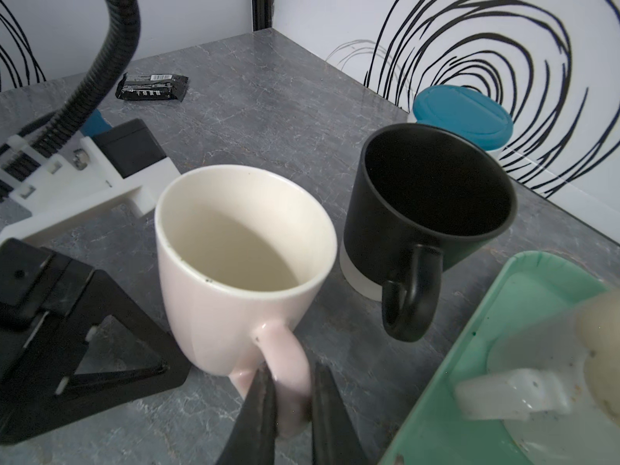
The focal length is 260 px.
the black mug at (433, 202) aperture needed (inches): 2.7
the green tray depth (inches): 9.1
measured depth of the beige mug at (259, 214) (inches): 5.4
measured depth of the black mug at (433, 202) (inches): 7.4
